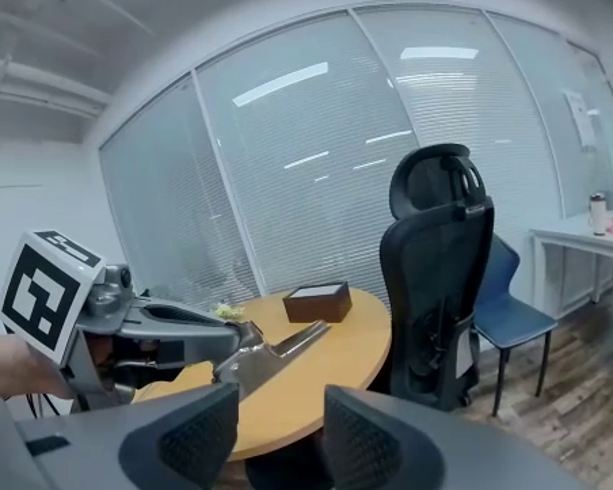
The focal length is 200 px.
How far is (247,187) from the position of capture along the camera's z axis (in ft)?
3.844

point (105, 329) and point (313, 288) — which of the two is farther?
point (313, 288)

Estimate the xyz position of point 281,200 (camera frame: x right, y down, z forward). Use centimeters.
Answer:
(-13.7, -25.4, 115.6)

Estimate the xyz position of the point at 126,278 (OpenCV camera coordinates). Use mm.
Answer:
(-157, 24, 139)

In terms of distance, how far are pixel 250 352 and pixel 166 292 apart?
1563 mm

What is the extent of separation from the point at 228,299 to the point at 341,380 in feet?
3.598

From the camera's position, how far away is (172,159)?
120.8cm

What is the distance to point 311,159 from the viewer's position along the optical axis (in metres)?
1.115

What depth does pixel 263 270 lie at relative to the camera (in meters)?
1.208

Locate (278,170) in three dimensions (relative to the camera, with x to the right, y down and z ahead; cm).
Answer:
(-14.9, -42.3, 114.2)

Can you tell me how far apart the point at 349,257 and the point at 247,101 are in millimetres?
1102

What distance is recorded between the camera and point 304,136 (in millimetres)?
1107

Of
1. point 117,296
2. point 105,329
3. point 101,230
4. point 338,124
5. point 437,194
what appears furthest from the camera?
point 101,230

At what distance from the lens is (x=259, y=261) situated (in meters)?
1.205

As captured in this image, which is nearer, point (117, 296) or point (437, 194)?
point (117, 296)

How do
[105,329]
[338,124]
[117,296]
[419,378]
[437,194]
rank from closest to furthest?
1. [105,329]
2. [117,296]
3. [437,194]
4. [419,378]
5. [338,124]

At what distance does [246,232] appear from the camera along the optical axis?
1190 millimetres

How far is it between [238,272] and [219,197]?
0.482m

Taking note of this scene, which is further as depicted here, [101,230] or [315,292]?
[101,230]

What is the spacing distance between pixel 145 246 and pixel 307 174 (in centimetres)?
127.9

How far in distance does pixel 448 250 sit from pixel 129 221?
6.359 feet

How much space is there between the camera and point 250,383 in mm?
143

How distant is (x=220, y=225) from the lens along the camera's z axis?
121.6 centimetres
